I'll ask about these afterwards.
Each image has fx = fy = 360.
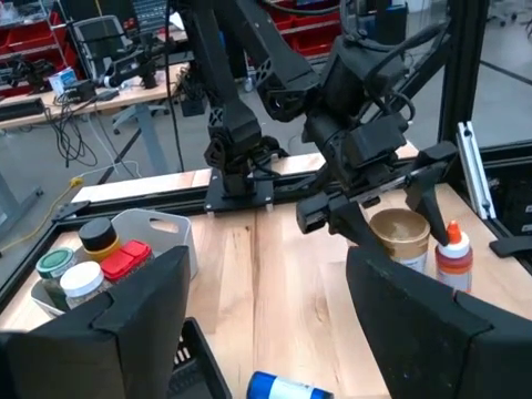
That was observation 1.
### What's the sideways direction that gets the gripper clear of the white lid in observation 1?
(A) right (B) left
A

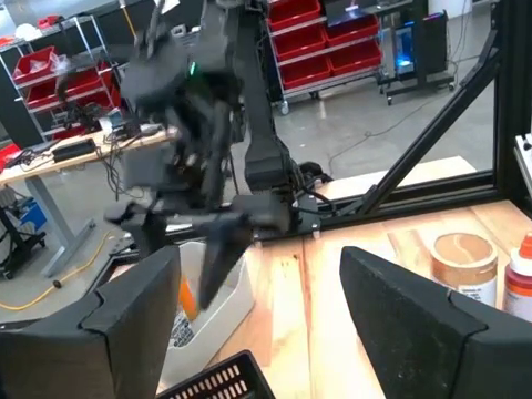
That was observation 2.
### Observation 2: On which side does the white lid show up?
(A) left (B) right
B

